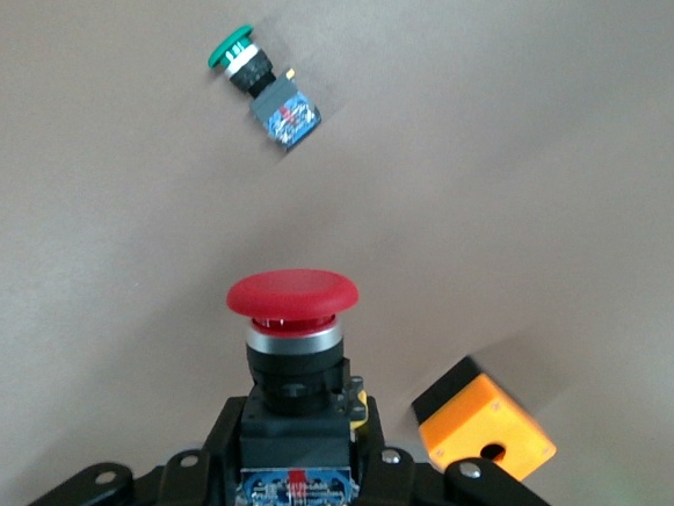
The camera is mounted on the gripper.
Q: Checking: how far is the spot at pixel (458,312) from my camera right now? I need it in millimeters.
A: Close to 383 mm.
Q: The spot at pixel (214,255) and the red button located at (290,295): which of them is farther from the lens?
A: The more distant is the spot at pixel (214,255).
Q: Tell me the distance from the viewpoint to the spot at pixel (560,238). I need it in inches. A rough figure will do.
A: I'd estimate 15 in.
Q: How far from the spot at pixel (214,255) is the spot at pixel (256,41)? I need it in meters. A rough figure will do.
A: Straight line: 0.16 m.
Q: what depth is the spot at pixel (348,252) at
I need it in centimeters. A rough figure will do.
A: Looks like 36 cm.
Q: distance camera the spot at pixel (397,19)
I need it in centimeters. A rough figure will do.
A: 31 cm from the camera.
